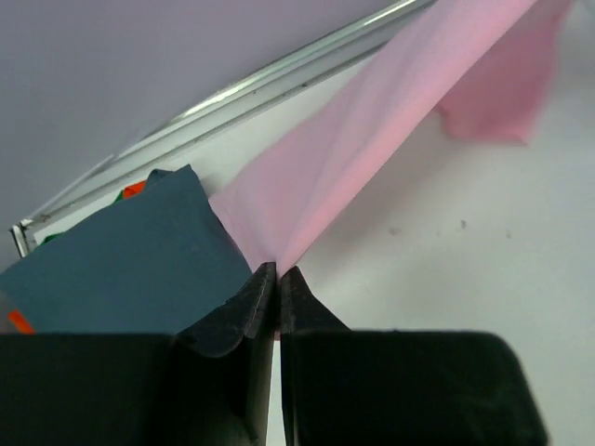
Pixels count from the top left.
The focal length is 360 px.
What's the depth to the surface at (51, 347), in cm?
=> 3
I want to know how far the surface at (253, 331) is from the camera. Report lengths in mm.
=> 79
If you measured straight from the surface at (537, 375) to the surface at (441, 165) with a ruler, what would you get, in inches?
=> 12
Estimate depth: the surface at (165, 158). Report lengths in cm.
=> 55
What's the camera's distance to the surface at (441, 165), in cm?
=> 51
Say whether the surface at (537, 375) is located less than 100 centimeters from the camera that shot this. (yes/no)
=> yes
